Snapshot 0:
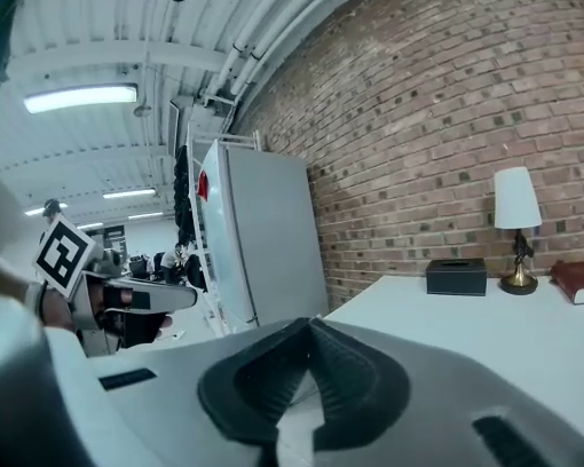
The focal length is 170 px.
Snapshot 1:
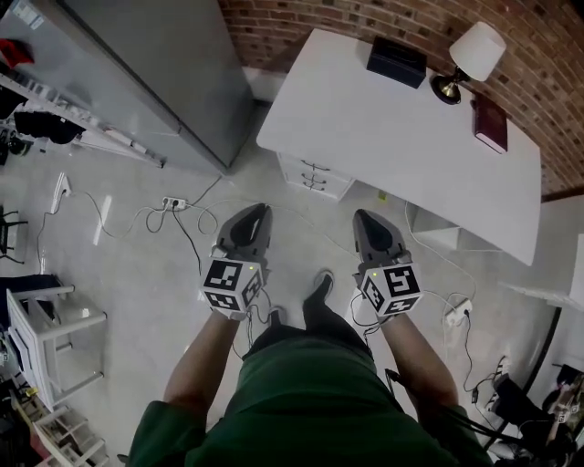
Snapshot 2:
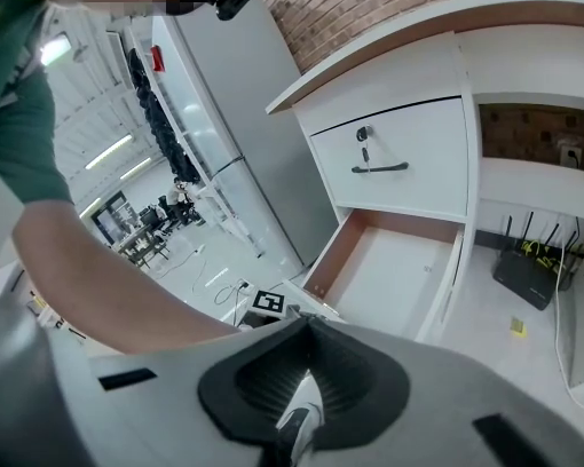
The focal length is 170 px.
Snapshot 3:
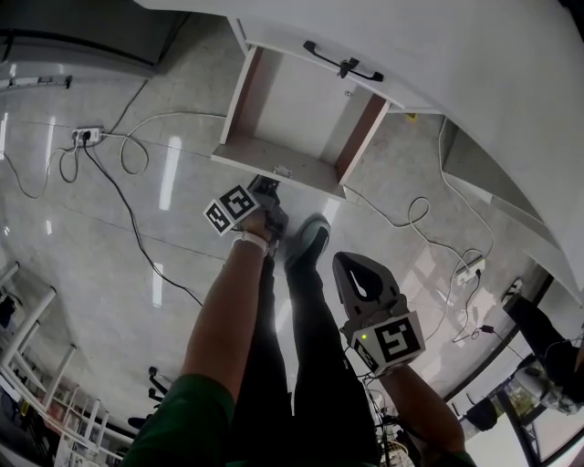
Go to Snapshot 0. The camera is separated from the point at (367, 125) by 71.9 cm.
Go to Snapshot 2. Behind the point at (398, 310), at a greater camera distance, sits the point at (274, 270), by 85.9 cm.
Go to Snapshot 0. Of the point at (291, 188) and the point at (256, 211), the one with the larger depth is the point at (291, 188).
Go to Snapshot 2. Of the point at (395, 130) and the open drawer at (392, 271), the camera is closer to the point at (395, 130).
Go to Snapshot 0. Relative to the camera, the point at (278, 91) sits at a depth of 122.6 cm.
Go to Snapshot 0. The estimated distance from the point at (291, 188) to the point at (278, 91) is 98.6 cm.
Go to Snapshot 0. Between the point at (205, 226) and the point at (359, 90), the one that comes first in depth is the point at (359, 90).
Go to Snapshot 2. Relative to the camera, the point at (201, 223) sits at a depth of 352.0 cm.
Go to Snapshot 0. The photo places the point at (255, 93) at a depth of 153.0 cm.
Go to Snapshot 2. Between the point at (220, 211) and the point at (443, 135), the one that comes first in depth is the point at (443, 135).
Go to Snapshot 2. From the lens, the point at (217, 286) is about 137.3 cm away.
